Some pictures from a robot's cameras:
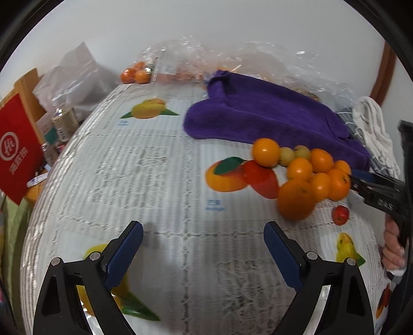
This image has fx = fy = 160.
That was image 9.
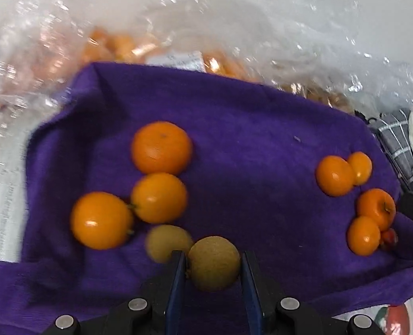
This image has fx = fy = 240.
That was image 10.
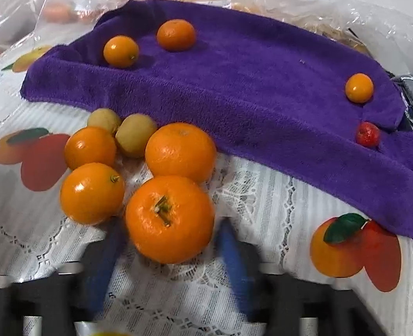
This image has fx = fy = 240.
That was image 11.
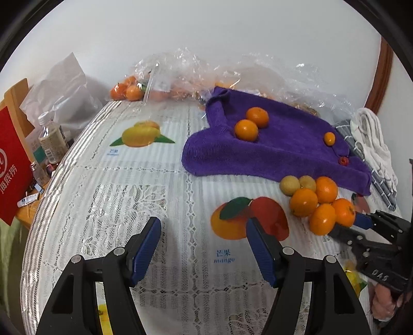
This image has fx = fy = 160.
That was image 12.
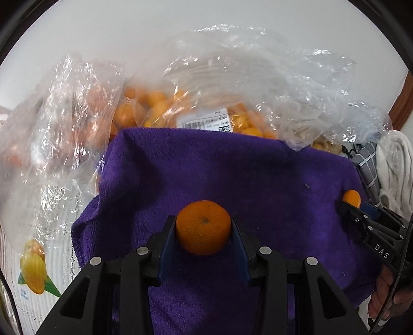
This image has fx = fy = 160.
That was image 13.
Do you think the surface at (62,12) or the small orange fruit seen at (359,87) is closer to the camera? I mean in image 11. The small orange fruit seen at (359,87)
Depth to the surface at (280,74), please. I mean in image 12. 32.1 centimeters
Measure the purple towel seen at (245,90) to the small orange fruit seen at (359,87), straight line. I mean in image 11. 12.8 centimeters
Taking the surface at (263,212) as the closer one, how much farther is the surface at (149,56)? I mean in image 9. 11.9 centimeters
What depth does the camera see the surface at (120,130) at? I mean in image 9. 18.7 centimeters
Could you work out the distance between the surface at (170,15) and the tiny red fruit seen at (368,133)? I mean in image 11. 27.8 centimeters
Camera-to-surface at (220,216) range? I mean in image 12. 14.1 centimeters
